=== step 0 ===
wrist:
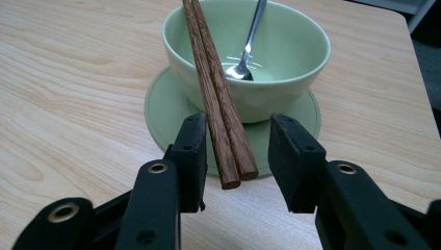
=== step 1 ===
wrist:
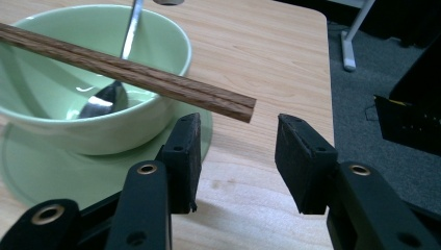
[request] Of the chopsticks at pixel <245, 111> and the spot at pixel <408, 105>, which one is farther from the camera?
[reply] the spot at pixel <408, 105>
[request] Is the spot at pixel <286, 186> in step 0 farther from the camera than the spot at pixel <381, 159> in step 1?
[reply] no
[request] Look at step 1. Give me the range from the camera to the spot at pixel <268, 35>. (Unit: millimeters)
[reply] about 310 mm
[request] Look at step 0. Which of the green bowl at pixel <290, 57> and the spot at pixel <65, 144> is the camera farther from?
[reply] the green bowl at pixel <290, 57>
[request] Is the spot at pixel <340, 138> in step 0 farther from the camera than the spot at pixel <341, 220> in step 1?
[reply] yes
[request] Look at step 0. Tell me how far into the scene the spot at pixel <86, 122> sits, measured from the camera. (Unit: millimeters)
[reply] about 189 mm
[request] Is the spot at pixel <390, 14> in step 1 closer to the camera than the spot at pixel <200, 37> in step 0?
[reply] no
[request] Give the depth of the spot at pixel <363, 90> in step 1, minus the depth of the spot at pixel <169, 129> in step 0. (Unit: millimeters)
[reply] 1125 mm
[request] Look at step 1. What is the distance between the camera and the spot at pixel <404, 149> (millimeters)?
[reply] about 1053 mm
